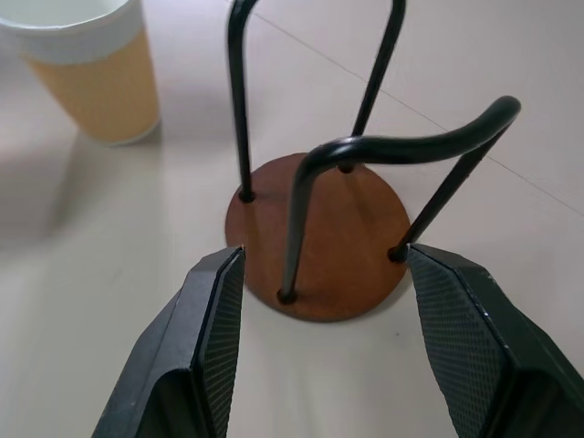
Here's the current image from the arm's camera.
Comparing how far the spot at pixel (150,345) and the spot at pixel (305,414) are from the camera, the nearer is the spot at pixel (150,345).
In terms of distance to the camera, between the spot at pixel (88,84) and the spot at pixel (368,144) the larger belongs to the spot at pixel (88,84).
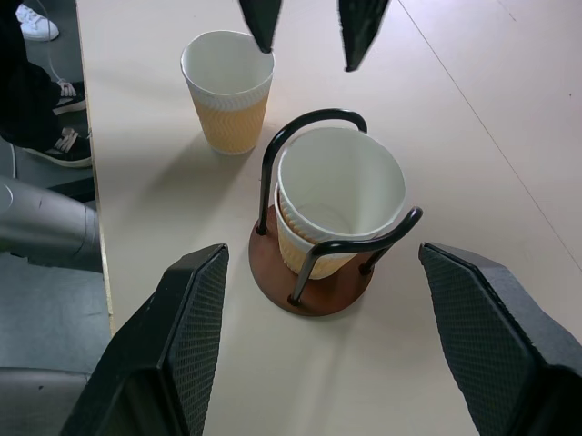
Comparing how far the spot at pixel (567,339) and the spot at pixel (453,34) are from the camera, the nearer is the spot at pixel (567,339).
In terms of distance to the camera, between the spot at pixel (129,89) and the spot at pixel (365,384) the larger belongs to the spot at pixel (129,89).
